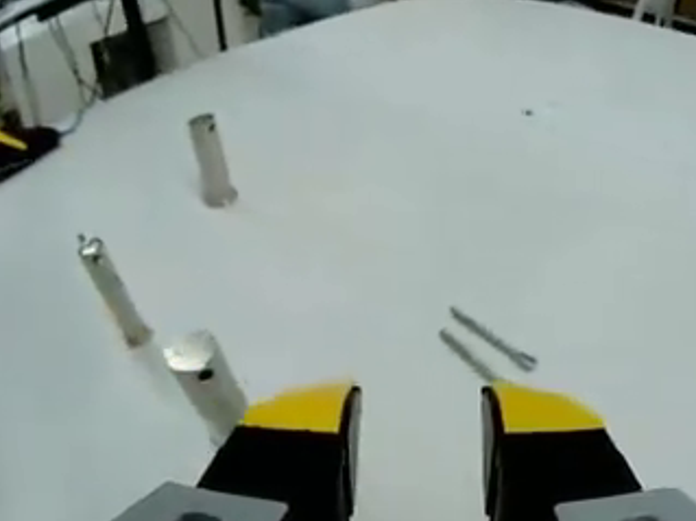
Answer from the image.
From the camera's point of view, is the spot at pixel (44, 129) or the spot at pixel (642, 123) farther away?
I'd go with the spot at pixel (44, 129).
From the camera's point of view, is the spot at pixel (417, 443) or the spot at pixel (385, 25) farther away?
I'd go with the spot at pixel (385, 25).
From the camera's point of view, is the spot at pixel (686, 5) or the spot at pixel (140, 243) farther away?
I'd go with the spot at pixel (686, 5).
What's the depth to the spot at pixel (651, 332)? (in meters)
Close to 0.197 meters.
